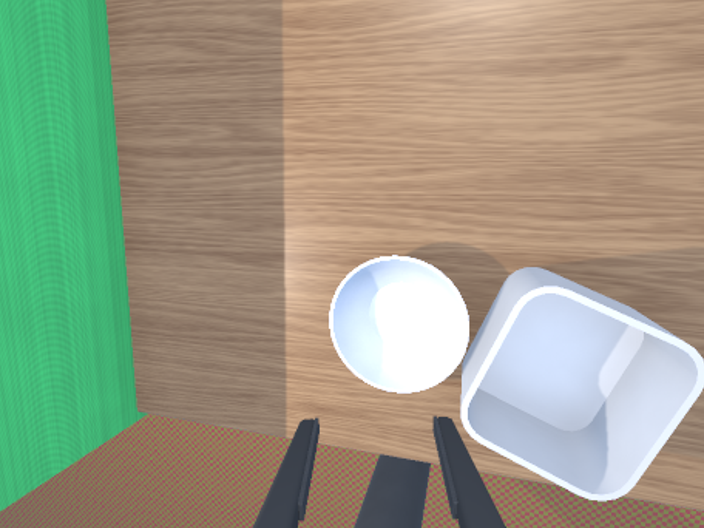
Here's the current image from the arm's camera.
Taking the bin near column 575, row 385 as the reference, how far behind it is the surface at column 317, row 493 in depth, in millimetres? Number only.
801
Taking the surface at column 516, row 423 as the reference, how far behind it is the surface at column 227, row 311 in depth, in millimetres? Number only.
99
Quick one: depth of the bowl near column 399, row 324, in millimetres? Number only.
364
